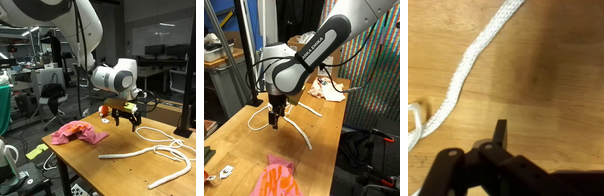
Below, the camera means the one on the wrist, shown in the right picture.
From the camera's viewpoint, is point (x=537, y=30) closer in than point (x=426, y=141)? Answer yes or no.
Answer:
Yes
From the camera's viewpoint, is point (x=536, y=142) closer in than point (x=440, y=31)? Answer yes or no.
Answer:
No
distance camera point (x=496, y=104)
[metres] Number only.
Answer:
0.243
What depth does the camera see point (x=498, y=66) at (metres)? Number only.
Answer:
0.229
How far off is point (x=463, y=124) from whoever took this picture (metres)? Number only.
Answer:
0.252
